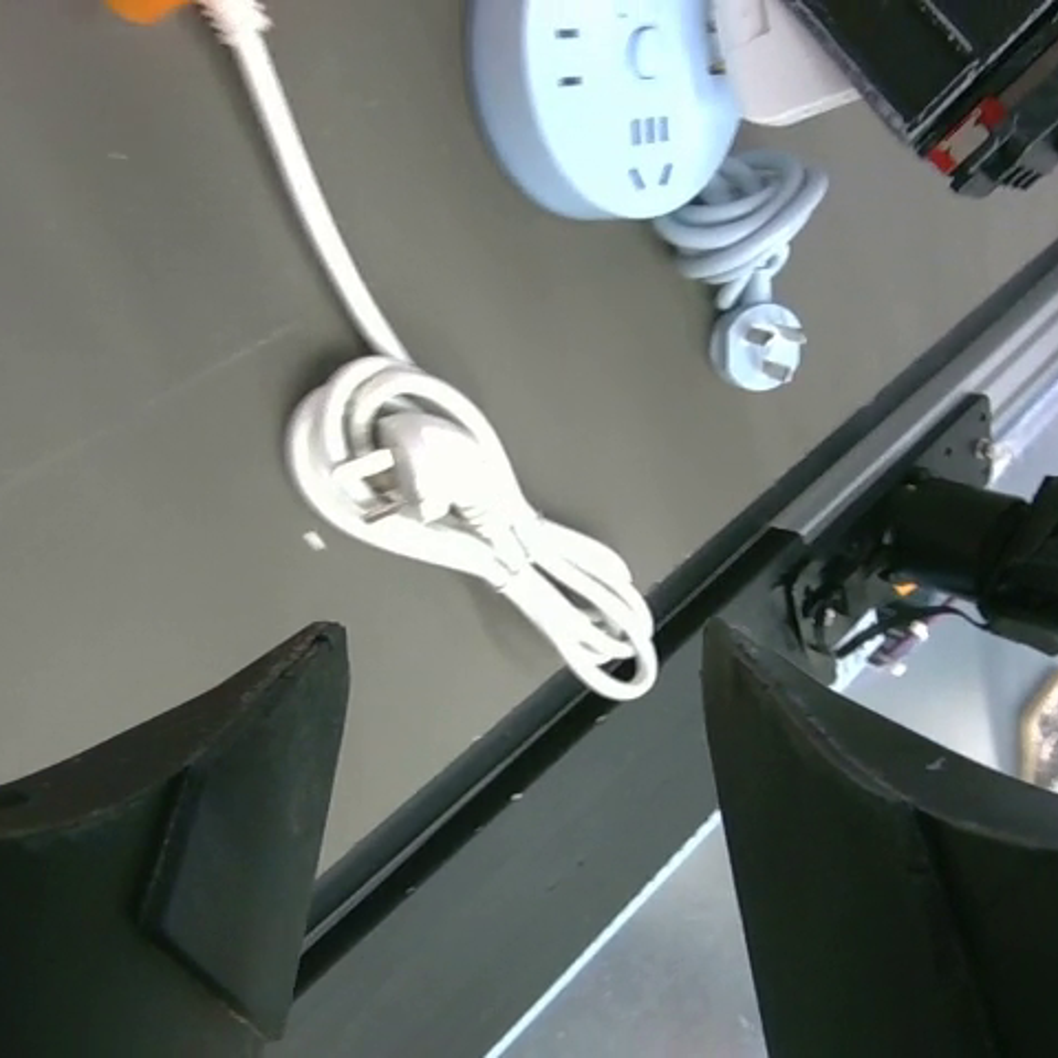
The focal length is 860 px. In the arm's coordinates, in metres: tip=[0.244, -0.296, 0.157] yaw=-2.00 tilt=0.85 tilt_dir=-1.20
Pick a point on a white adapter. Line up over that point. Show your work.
White adapter: pixel (605, 100)
Going straight down, the gripper lands at: (229, 485)
Offset right in the picture ≈ 0.118 m
Offset up in the picture ≈ 0.112 m
Picture right, in the arm's axes = (cos(yaw), sin(yaw)) = (cos(-2.00), sin(-2.00)) = (-0.416, -0.909)
Picture up, in the arm's axes = (-sin(yaw), cos(yaw)) = (0.909, -0.416)
Move = offset right × picture right + offset up × picture up = 0.118 × (-0.416, -0.909) + 0.112 × (0.909, -0.416) = (0.053, -0.154) m
Goal = tip + move = (0.244, -0.296) + (0.053, -0.154) = (0.297, -0.450) m
Distance to move = √(0.053² + (-0.154)²) = 0.163 m
Lined up already (within 0.02 m)? 0.163 ≥ 0.02, so no
